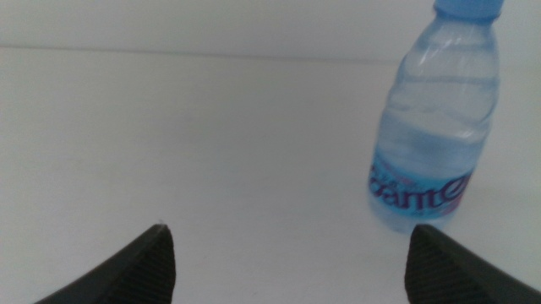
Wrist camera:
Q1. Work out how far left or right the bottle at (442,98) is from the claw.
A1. 9.2 cm to the right to line up with the bottle at (442,98).

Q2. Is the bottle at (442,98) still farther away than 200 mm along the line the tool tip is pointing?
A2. no

